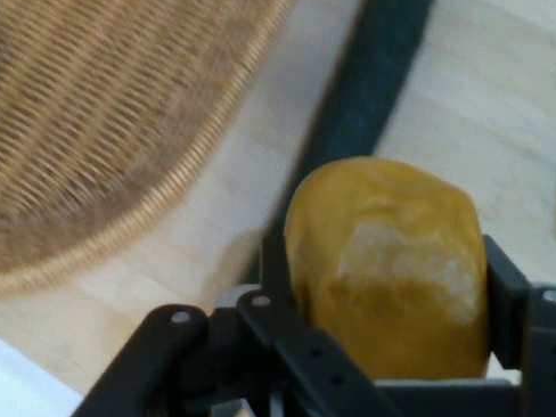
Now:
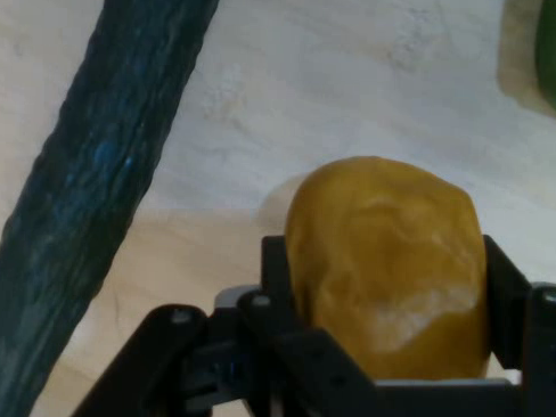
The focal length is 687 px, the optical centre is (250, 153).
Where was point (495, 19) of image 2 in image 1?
[552, 192]
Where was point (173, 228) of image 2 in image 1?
hidden
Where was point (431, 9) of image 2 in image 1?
[508, 182]
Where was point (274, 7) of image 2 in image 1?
hidden
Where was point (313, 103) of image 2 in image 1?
hidden
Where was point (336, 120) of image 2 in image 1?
hidden
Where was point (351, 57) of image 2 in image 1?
hidden
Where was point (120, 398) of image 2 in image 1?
on the gripper
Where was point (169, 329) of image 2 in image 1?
on the gripper
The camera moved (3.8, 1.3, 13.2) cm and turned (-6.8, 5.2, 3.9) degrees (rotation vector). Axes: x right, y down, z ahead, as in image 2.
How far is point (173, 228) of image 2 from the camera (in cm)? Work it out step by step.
Same point in image 1: hidden, so can't triangulate
Depth by eye ≈ 23.6 cm
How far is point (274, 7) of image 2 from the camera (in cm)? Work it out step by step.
Same point in image 1: hidden, so can't triangulate
Depth by eye ≈ 24.5 cm
